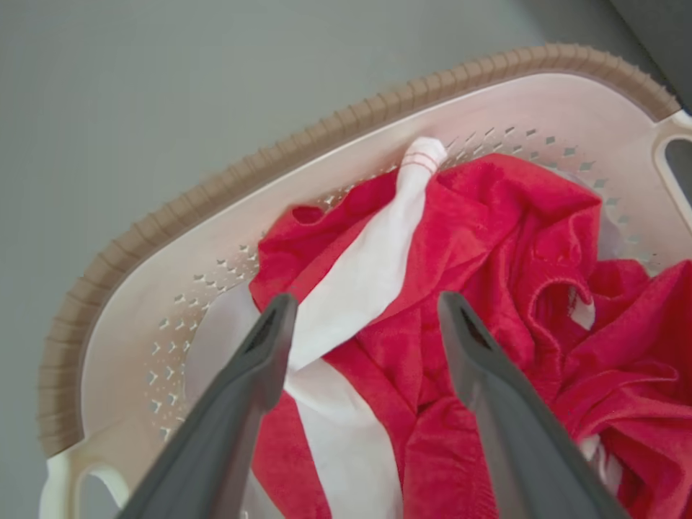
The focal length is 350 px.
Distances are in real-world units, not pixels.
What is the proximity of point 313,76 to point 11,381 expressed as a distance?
342 mm

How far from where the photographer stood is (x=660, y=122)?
154mm

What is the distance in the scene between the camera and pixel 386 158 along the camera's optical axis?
0.599 ft

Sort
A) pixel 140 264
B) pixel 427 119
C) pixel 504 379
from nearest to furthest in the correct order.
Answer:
1. pixel 504 379
2. pixel 140 264
3. pixel 427 119

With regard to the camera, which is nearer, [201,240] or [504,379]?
[504,379]

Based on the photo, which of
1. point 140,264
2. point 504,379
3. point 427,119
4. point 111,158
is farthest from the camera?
point 111,158

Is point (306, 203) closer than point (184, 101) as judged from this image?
Yes

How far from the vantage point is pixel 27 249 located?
27.7 centimetres

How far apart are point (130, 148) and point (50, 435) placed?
9.60 inches

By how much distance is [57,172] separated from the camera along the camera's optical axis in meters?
0.29

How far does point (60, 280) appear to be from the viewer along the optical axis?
27.4 centimetres

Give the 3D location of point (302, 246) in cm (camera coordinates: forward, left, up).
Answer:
(19.0, 2.3, 0.7)

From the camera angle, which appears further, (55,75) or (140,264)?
(55,75)

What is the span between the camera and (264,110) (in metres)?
0.31

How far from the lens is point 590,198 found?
0.18 metres

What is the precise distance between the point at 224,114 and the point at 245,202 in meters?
0.19

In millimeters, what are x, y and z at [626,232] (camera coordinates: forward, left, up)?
(192, -160, 16)

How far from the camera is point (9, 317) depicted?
10.51 inches

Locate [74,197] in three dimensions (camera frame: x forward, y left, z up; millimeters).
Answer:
(286, 216, 50)

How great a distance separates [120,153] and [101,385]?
21.9cm

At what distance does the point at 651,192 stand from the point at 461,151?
9.9cm

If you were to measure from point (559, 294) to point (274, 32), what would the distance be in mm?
318

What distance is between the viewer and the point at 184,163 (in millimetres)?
297
